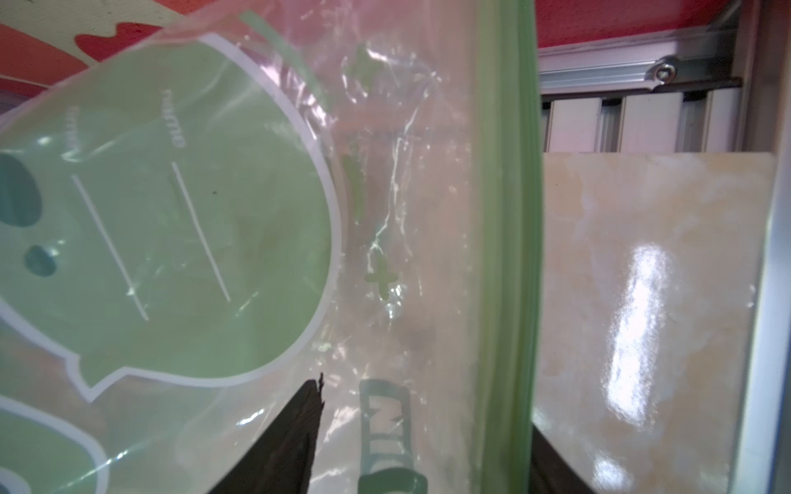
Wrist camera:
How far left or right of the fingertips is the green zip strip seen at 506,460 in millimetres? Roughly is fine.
From here, 31 mm to the right.
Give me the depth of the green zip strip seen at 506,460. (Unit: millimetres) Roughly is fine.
It's roughly 78 mm from the lens.
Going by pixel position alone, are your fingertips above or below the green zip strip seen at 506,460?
In the camera image, the fingertips are above the green zip strip seen at 506,460.
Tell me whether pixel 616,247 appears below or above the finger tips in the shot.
Pixel 616,247 appears above the finger tips in the shot.
